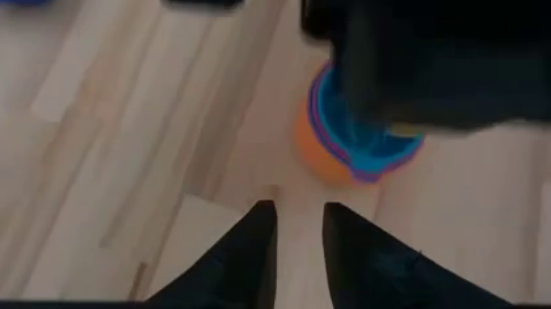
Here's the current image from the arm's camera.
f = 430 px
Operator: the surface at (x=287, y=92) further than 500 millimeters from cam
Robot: No.
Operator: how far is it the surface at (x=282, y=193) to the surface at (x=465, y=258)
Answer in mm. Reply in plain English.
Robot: My estimate is 148 millimeters.
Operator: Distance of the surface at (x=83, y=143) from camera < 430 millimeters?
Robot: Yes.
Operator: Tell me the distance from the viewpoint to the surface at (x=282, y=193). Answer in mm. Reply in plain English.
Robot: 306 millimeters, roughly.
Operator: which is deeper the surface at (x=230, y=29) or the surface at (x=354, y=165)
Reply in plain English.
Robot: The surface at (x=230, y=29) is further.
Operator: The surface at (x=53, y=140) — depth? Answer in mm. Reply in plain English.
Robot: The surface at (x=53, y=140) sits about 281 millimeters away.
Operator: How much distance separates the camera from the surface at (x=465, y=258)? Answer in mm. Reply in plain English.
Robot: About 322 millimeters.
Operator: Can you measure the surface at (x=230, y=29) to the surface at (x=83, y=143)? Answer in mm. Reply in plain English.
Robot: It's about 140 millimeters.
